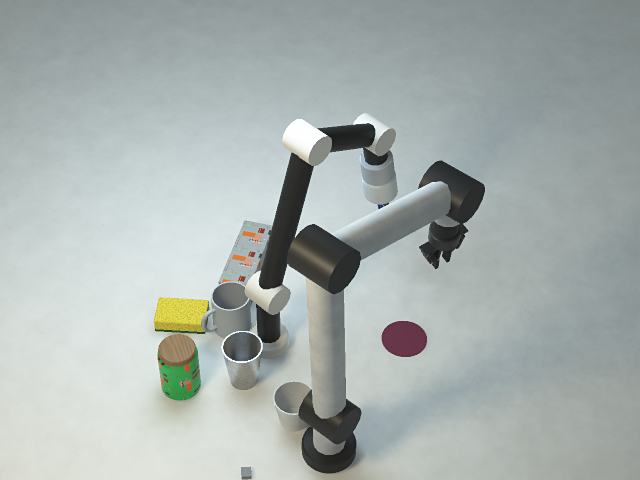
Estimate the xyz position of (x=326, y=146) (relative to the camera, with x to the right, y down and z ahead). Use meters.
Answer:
(0.013, -0.182, 2.325)

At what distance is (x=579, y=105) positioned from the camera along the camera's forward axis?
3.239 metres

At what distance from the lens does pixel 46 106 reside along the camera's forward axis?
10.535 feet

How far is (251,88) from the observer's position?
3.274 meters

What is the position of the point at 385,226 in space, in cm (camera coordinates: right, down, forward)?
(11.3, -2.3, 205.6)

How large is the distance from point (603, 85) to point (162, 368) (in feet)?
5.073

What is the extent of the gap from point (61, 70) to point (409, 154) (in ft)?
3.303

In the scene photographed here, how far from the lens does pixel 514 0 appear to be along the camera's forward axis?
3.580 meters

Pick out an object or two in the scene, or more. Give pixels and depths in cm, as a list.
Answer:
- jar (179, 367): 245.7 cm
- cup (242, 358): 257.8 cm

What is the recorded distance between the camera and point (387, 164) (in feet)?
8.437

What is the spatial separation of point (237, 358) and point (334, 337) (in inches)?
19.62

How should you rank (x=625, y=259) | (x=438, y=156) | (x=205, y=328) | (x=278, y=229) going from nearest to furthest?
(x=278, y=229) → (x=205, y=328) → (x=625, y=259) → (x=438, y=156)

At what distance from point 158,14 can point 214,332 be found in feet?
4.040

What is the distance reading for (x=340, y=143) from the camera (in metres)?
2.390

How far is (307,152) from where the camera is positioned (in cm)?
229.6

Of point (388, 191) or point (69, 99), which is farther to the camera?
point (69, 99)

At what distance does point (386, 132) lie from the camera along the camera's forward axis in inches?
98.42

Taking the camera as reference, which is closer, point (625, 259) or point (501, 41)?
point (625, 259)
